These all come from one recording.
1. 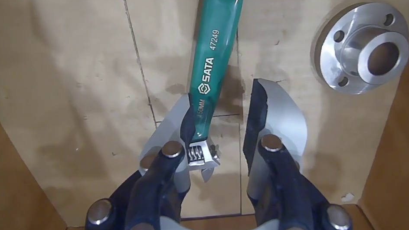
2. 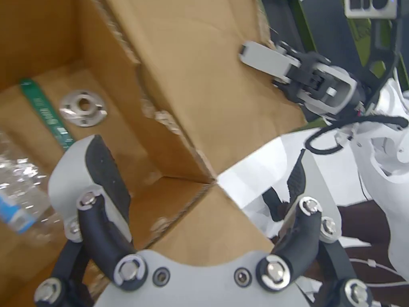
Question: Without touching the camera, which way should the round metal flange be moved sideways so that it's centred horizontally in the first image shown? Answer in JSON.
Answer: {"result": "left"}

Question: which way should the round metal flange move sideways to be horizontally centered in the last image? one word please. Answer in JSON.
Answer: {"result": "right"}

